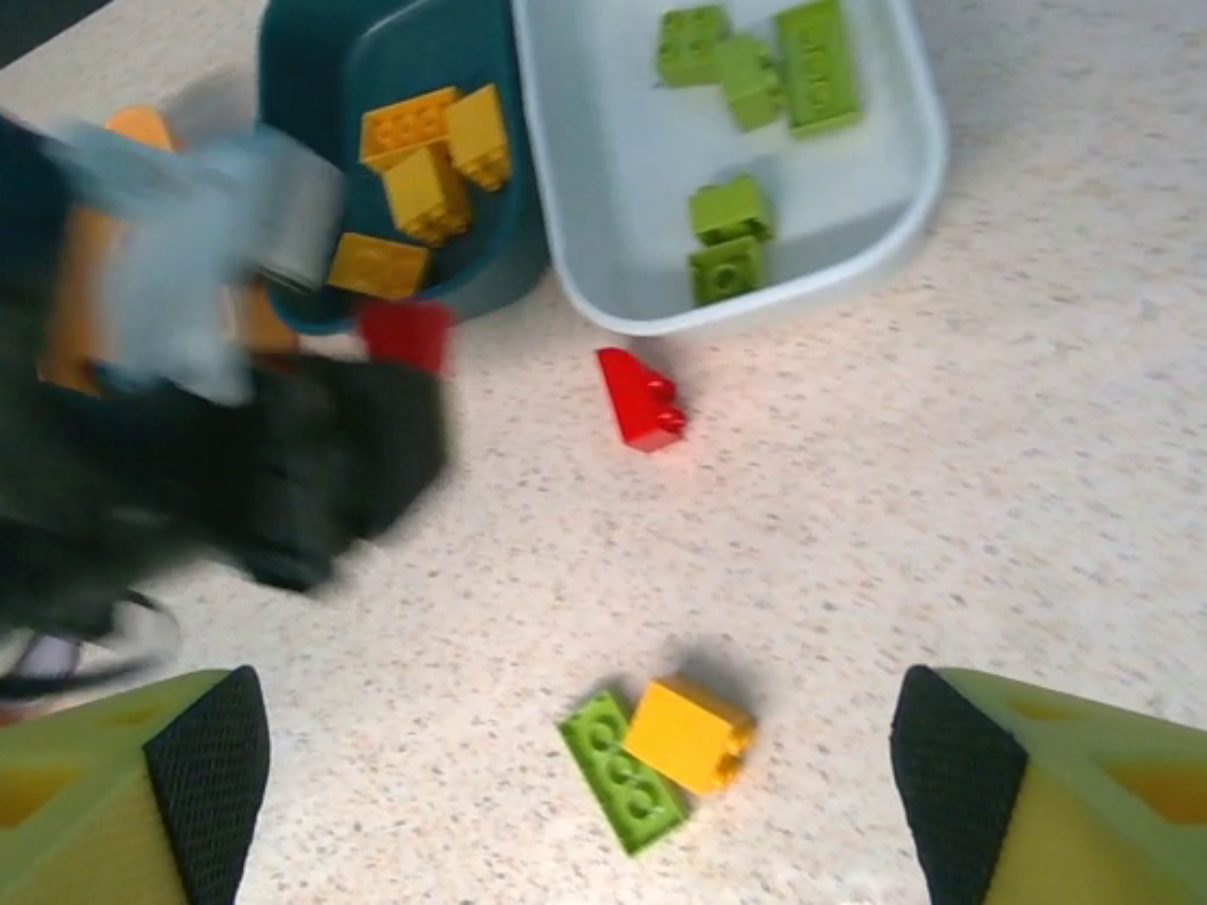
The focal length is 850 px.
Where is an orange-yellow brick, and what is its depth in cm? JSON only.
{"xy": [688, 733], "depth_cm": 34.0}
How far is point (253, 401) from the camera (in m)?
0.230
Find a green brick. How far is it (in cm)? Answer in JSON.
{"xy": [623, 772], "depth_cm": 37.2}
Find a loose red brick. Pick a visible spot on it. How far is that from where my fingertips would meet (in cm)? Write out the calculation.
Where the fingertips would meet: at (578, 709), depth ~ 9.3 cm
Loose red brick: at (639, 399), depth ~ 37.7 cm
Forward = object depth - fingertip depth = 37.7 - 9.3 = 28.4 cm
Right of the fingertips ~ 3.1 cm
Down from the fingertips ~ -3.3 cm
Total distance = sqrt(forward**2 + right**2 + down**2) = sqrt(28.4**2 + 3.1**2 + (-3.3)**2) = 28.8 cm
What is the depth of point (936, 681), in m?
0.083
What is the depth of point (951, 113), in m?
0.369
